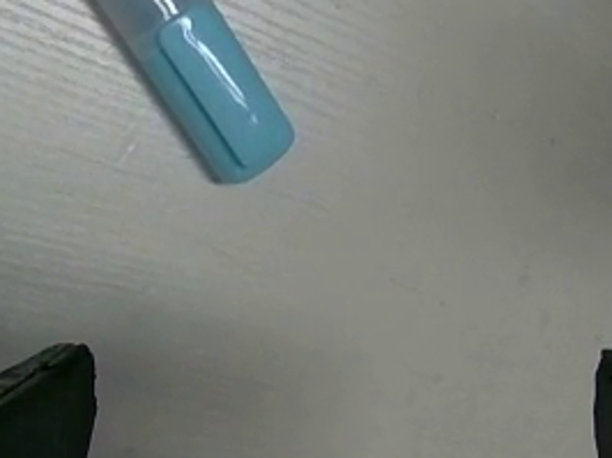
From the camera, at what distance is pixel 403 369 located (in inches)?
10.97

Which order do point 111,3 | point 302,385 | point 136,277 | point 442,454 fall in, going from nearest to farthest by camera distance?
1. point 111,3
2. point 136,277
3. point 302,385
4. point 442,454

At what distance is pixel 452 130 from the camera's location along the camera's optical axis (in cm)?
27.3

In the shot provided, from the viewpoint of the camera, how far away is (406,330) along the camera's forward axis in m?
0.277

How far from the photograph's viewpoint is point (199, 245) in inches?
9.75

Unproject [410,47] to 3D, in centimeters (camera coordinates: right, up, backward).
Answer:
(3.1, 5.3, -26.4)

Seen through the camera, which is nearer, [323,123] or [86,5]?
[86,5]

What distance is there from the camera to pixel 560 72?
0.286 m

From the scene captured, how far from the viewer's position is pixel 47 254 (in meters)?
0.233

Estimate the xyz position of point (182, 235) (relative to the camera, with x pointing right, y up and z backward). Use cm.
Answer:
(-3.3, -0.2, -24.6)

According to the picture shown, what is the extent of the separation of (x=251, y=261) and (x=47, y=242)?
0.180ft

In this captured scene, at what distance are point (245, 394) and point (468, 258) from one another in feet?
0.268

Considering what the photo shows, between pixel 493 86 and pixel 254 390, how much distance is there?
0.117 m

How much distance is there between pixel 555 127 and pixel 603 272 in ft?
0.181

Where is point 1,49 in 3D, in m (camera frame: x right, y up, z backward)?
(-0.072, 0.043, -0.222)

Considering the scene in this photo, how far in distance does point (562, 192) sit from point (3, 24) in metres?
0.176

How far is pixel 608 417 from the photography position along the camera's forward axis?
0.135m

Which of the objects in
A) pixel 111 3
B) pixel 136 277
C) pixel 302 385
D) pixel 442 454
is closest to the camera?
pixel 111 3

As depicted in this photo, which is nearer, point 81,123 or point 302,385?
point 81,123

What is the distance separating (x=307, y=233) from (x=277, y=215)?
1.1 cm

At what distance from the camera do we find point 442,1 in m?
0.266

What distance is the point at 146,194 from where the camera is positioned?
240 millimetres

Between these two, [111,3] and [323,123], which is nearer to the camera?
[111,3]
